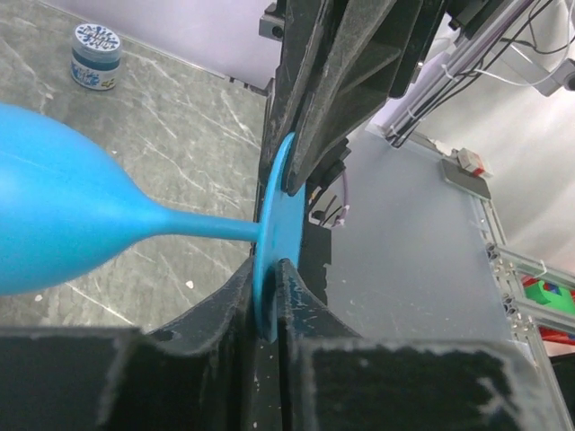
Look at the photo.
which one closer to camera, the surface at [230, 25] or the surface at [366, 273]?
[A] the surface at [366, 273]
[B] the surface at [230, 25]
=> A
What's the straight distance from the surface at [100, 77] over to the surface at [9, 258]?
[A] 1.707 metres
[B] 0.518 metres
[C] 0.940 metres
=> B
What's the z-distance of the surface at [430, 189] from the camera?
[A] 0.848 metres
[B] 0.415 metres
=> A
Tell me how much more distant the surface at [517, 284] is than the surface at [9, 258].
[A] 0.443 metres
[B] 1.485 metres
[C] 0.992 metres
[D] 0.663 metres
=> D
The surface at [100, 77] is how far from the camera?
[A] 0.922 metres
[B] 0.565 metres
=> B
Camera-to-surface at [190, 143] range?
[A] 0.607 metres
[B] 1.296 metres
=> A
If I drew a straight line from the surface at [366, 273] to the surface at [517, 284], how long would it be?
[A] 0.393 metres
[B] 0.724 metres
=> A
